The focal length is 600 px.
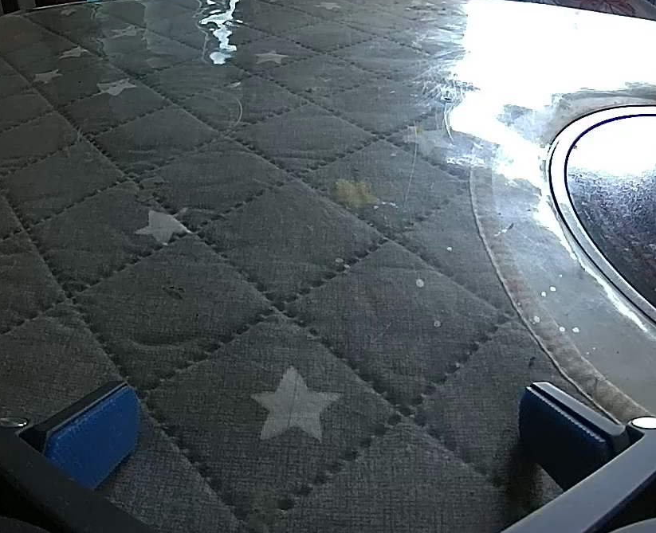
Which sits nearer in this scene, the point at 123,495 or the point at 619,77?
the point at 123,495

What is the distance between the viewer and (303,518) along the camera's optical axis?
0.139m

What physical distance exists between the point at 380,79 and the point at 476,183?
122 mm

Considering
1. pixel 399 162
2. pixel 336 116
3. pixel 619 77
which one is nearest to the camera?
pixel 399 162

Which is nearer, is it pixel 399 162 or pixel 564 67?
pixel 399 162

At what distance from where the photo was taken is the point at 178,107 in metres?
0.317

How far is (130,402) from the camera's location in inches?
5.67

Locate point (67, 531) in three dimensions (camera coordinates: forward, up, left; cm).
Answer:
(7.0, -3.6, 3.5)

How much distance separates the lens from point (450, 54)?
0.383 metres

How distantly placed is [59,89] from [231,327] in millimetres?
254

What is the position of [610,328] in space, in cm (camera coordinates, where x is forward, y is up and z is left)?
(19.1, -2.2, -9.8)

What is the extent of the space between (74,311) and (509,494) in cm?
15.2

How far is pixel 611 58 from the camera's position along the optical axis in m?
0.397

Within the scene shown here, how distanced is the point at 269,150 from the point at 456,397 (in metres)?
0.157

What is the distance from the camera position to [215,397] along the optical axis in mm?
168

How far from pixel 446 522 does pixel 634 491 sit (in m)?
0.069

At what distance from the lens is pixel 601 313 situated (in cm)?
19.7

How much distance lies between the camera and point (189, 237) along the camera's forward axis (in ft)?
0.744

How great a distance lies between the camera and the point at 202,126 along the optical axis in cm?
29.8

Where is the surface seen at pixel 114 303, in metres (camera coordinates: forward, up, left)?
(0.198, -0.013, 0.074)

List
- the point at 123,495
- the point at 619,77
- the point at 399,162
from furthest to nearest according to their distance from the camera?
the point at 619,77 → the point at 399,162 → the point at 123,495

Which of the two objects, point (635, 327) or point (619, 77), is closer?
point (635, 327)

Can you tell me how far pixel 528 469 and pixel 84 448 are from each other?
0.368ft
